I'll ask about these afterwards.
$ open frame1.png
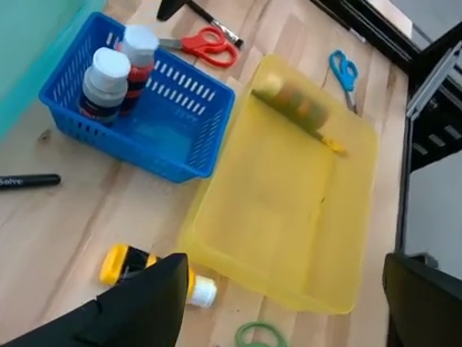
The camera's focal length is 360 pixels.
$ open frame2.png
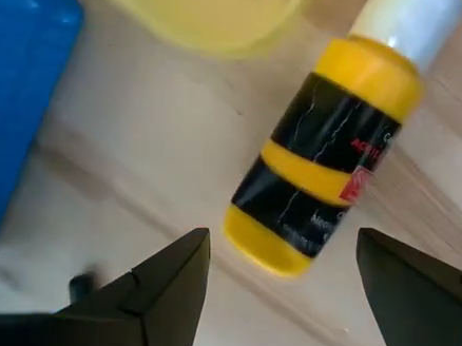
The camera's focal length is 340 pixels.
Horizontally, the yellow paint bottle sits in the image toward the right.
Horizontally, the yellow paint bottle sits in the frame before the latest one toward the left.
